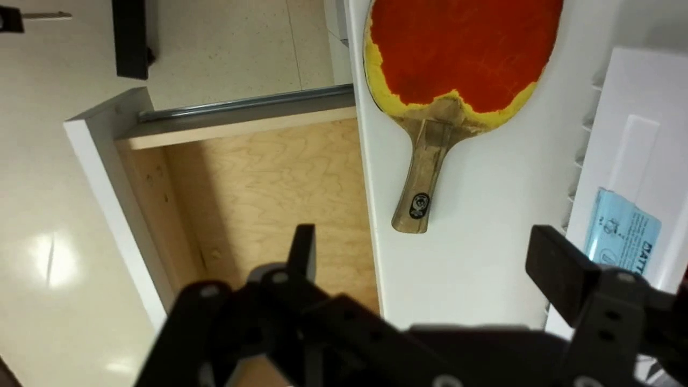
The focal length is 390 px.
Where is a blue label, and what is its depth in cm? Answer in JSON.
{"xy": [620, 228], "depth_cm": 28.0}
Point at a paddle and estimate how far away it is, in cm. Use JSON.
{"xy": [446, 101], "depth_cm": 30.9}
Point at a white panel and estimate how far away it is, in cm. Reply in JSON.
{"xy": [639, 140], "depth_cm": 26.1}
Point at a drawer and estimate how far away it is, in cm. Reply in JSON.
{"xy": [280, 177], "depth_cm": 51.4}
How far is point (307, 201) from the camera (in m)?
0.536
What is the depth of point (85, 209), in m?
1.193
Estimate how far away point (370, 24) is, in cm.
28.3
